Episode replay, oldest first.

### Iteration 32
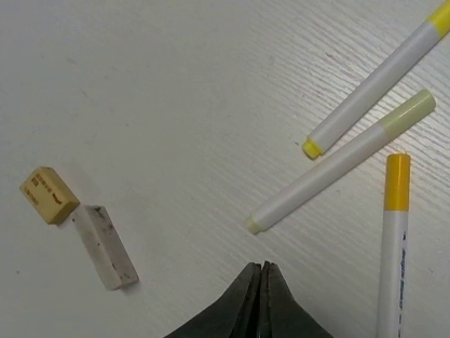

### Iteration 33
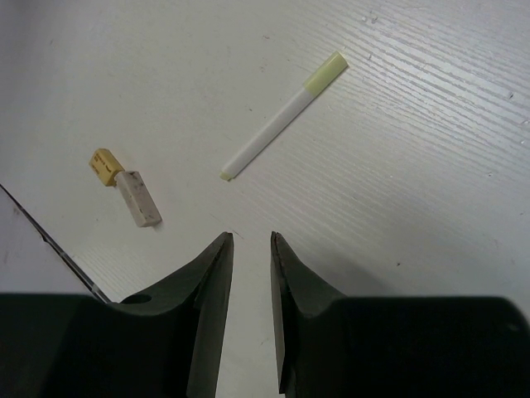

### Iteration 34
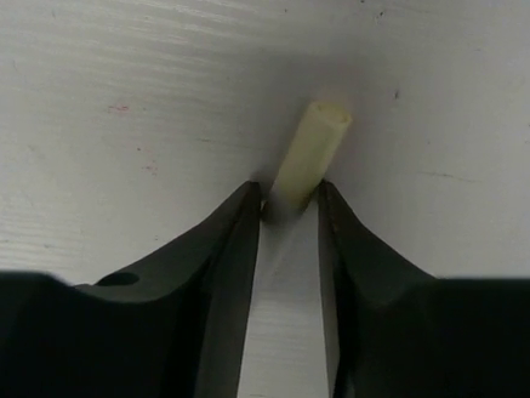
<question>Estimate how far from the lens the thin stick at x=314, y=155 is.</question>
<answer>about 5.3 inches</answer>
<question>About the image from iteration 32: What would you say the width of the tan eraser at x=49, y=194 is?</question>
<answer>about 1.0 inches</answer>
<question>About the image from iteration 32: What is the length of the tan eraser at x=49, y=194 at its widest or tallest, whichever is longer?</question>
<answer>about 1.4 inches</answer>
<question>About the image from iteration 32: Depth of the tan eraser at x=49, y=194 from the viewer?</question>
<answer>about 10.6 inches</answer>
